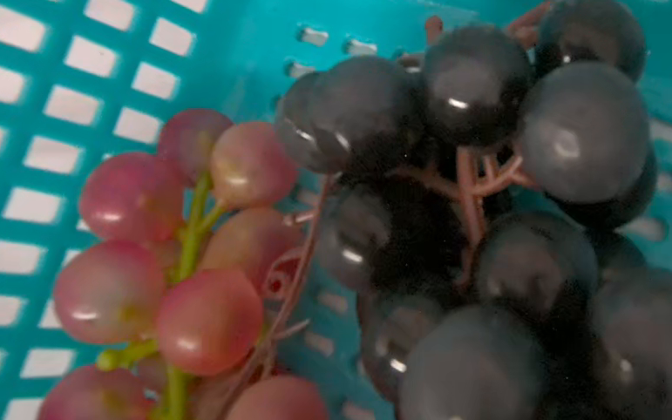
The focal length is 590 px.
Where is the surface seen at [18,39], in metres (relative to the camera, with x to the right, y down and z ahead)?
(-0.063, -0.034, 0.148)

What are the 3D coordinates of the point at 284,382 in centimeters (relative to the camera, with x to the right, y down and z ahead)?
(-0.8, 3.1, 12.4)

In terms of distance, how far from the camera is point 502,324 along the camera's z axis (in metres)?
0.07

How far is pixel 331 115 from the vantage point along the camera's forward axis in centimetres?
9.7

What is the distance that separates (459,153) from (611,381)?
4.1 centimetres

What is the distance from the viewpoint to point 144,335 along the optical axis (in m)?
0.14

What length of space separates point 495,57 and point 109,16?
104mm

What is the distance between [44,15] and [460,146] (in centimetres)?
9.5

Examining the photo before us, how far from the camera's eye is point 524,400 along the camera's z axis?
71 millimetres

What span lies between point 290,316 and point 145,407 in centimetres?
3.2

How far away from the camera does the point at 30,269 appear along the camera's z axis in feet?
0.52

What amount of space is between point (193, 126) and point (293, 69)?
0.088ft

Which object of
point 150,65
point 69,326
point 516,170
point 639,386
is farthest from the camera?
point 150,65

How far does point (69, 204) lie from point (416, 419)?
0.11 meters

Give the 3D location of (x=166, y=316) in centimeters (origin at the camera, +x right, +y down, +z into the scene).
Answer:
(-2.9, 1.8, 12.9)

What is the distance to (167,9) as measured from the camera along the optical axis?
0.16 meters

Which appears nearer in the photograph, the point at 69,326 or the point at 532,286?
the point at 532,286

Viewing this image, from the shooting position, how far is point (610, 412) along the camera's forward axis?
0.07 m

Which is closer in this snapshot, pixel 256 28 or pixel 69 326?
pixel 69 326

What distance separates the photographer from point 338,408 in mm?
136

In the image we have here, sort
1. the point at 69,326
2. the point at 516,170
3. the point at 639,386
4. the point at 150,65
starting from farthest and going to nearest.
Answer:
the point at 150,65 > the point at 69,326 > the point at 516,170 > the point at 639,386

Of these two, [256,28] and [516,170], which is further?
[256,28]

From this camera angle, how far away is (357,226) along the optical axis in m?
0.10
